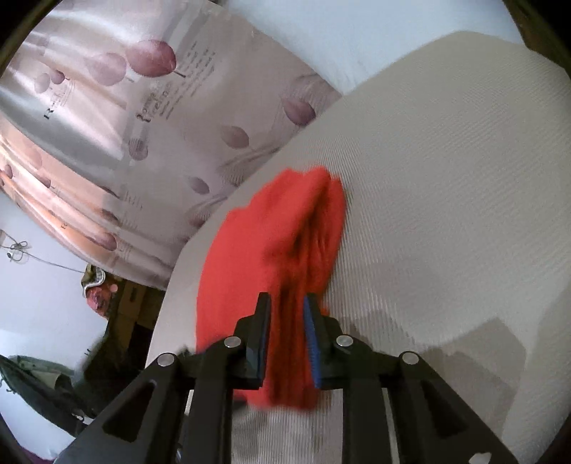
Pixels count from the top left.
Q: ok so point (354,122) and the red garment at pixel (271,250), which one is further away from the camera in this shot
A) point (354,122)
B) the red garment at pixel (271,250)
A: A) point (354,122)
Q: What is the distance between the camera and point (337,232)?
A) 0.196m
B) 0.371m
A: A) 0.196m
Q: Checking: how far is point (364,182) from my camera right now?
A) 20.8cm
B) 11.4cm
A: A) 20.8cm
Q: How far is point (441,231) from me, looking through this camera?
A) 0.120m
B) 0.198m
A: A) 0.120m
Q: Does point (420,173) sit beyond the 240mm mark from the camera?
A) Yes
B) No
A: B) No
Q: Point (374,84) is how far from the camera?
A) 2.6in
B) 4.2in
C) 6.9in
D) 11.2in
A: D) 11.2in
